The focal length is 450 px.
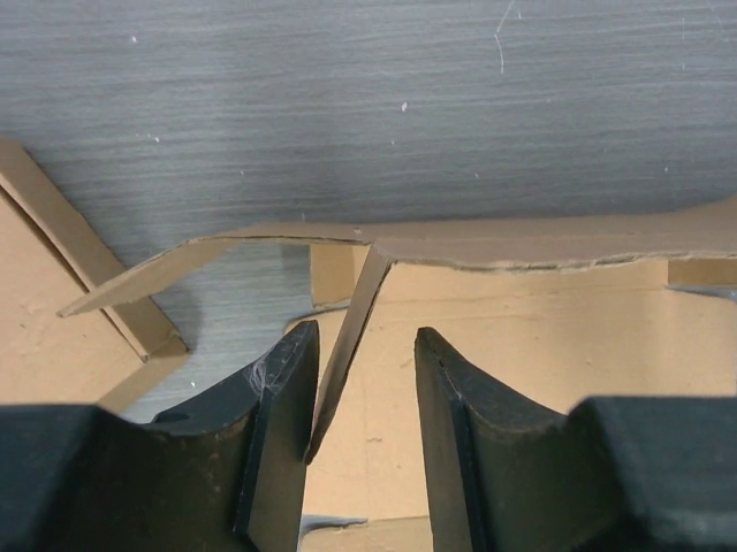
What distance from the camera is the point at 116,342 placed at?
0.925 ft

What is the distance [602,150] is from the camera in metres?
0.352

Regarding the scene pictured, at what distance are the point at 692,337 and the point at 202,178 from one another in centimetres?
41.2

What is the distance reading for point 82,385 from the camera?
0.928ft

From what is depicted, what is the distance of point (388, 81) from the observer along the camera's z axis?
33.8 centimetres

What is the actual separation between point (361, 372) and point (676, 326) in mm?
261

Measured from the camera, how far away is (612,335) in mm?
364

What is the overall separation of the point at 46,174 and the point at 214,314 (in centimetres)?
15.9

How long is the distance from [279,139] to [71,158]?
0.152 meters

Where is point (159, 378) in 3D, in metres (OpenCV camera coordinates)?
(-0.157, 0.076, 0.337)

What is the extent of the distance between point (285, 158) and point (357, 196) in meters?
0.061

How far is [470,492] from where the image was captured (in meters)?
0.067

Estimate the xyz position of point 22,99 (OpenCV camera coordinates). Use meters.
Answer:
(-0.250, -0.129, 0.322)

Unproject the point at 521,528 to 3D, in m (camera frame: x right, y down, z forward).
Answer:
(0.019, 0.031, 0.055)

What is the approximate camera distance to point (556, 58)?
13.53 inches

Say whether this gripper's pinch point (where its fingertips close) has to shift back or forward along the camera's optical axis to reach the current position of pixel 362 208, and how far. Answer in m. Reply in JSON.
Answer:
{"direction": "forward", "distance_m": 0.196}

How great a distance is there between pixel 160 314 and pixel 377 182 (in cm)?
19.0

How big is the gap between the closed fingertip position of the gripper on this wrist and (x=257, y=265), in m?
0.213

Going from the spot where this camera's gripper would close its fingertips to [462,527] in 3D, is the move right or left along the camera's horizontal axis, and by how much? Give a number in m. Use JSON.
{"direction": "right", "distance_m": 0.018}

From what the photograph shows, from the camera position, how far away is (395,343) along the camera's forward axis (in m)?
0.353

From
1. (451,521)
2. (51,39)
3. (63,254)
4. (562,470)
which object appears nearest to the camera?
(562,470)

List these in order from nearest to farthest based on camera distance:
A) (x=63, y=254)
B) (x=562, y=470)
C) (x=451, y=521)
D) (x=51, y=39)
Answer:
(x=562, y=470)
(x=451, y=521)
(x=63, y=254)
(x=51, y=39)

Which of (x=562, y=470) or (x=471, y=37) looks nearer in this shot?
(x=562, y=470)

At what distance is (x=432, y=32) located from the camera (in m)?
0.336

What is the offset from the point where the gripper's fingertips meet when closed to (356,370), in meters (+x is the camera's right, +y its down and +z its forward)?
(-0.008, 0.056, 0.202)

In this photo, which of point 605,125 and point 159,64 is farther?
point 605,125
